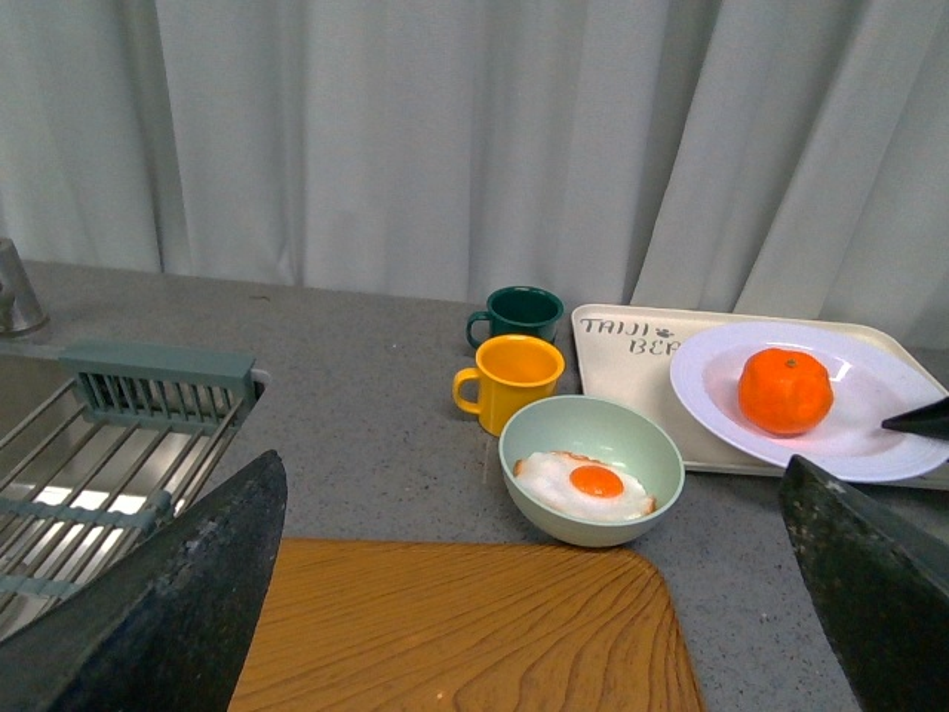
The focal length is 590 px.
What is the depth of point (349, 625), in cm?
35.2
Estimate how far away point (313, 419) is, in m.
0.534
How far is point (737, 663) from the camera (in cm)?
35.6
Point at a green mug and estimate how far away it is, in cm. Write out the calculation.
Position in the image: (541, 310)
Edge pixels: (468, 319), (562, 311)
Span in pixels = sqrt((562 - 468)^2 + (319 - 311)^2) = 94 px
Physical span: about 9.4 cm
Distance = focal length * physical span / span in pixels = 590 * 9.4 / 94 = 59.0 cm
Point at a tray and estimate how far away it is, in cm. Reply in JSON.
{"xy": [627, 344], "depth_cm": 66.0}
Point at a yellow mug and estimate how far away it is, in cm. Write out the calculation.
Position in the image: (519, 370)
Edge pixels: (473, 413), (546, 341)
Span in pixels = sqrt((546 - 473)^2 + (413 - 341)^2) = 103 px
Physical span: about 9.0 cm
Distance = focal length * physical span / span in pixels = 590 * 9.0 / 103 = 51.6 cm
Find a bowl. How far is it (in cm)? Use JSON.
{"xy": [601, 429], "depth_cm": 47.9}
